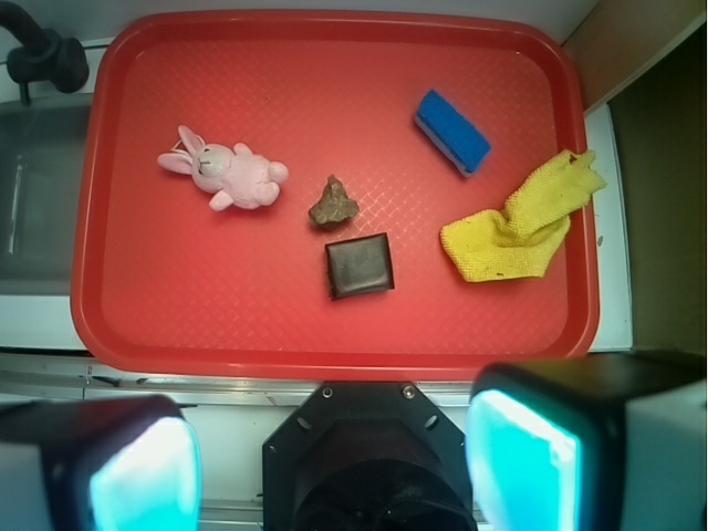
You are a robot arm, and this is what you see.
Quick check: how far is the black block at (361, 266) from the brown rock at (333, 202)? Roughly is fine.
about 5 centimeters

Width of the black block please. Roughly is fine.
about 5 centimeters

What depth does the camera see the brown rock at? Roughly is fine.
about 27 centimeters

